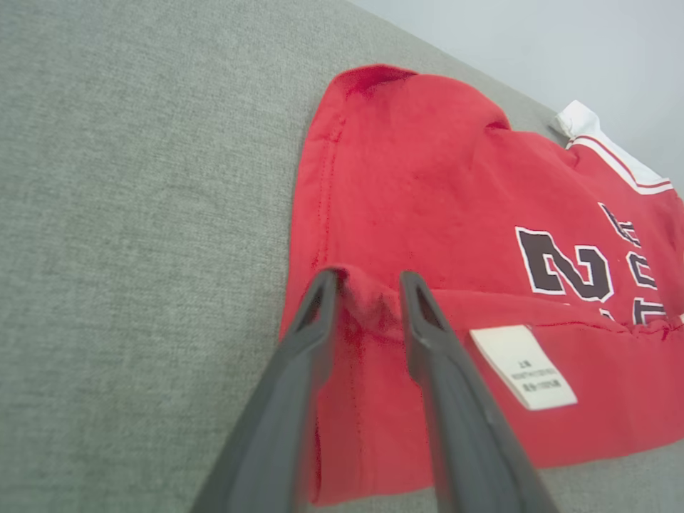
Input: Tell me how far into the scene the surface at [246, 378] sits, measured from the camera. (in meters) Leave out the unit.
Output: 0.12
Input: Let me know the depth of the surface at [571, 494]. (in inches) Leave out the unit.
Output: 6
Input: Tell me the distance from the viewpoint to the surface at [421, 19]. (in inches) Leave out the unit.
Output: 19
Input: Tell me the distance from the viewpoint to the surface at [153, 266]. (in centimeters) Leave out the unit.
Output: 12
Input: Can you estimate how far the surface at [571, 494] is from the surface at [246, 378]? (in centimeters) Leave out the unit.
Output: 17
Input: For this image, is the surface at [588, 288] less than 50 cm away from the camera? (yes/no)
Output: Yes
